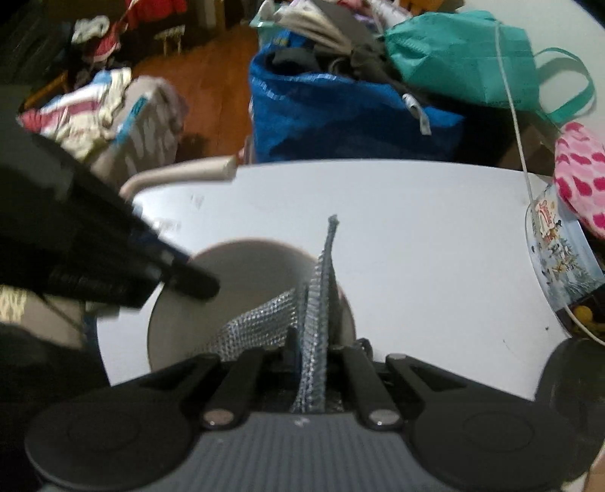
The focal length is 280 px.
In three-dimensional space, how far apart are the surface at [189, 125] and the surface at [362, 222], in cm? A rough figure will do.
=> about 157 cm
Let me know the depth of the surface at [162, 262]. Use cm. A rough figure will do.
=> about 11 cm
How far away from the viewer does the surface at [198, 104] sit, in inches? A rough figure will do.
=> about 60 in
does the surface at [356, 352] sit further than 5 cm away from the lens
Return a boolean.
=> true
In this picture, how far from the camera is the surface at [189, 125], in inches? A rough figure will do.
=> about 56 in
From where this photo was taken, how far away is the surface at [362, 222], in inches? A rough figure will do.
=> about 10 in
